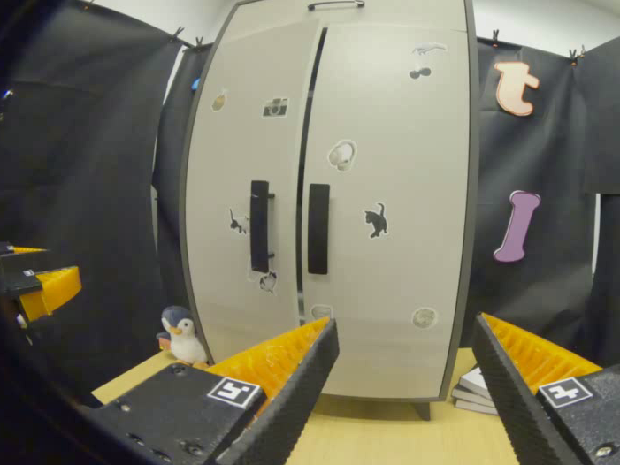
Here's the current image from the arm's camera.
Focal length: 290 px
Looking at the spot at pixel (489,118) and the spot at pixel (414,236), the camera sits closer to the spot at pixel (414,236).
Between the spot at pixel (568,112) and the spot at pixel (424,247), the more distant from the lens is the spot at pixel (568,112).
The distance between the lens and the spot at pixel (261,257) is 45.5 centimetres.
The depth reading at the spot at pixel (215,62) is 47.4 centimetres.
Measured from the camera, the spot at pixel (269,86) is 43.1 centimetres away.
